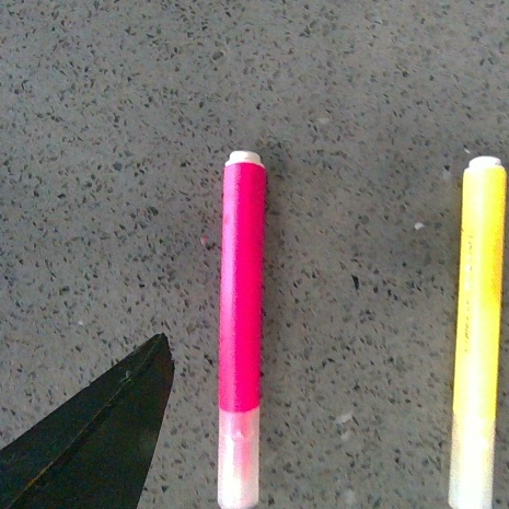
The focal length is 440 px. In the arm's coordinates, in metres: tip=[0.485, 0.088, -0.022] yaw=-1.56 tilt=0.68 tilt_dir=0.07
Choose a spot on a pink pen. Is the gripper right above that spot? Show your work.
Pink pen: pixel (244, 172)
Spot straight below the gripper: (335, 337)
Offset right in the image ≈ -0.034 m
Offset up in the image ≈ 0.059 m
Image right, in the arm's axes = (cos(yaw), sin(yaw)) = (cos(-1.56), sin(-1.56)) = (0.011, -1.000)
Image up, in the arm's axes = (-sin(yaw), cos(yaw)) = (1.000, 0.011)
Move = offset right * image right + offset up * image up = -0.034 * (0.011, -1.000) + 0.059 * (1.000, 0.011) = (0.059, 0.035) m
New position = tip + move = (0.485, 0.088) + (0.059, 0.035) = (0.544, 0.123) m
Length of the move = sqrt(0.059^2 + 0.035^2) = 0.069 m
Lined up (within 0.02 m)? 0.069 >= 0.02, so no
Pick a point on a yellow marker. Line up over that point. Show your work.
Yellow marker: pixel (485, 175)
Spot straight below the gripper: (335, 337)
Offset right in the image ≈ 0.054 m
Offset up in the image ≈ 0.059 m
Image right, in the arm's axes = (cos(yaw), sin(yaw)) = (cos(-1.56), sin(-1.56)) = (0.011, -1.000)
Image up, in the arm's axes = (-sin(yaw), cos(yaw)) = (1.000, 0.011)
Move = offset right * image right + offset up * image up = 0.054 * (0.011, -1.000) + 0.059 * (1.000, 0.011) = (0.060, -0.053) m
New position = tip + move = (0.485, 0.088) + (0.060, -0.053) = (0.545, 0.035) m
Length of the move = sqrt(0.060^2 + (-0.053)^2) = 0.080 m
Lined up before moving (within 0.02 m)? 0.080 >= 0.02, so no
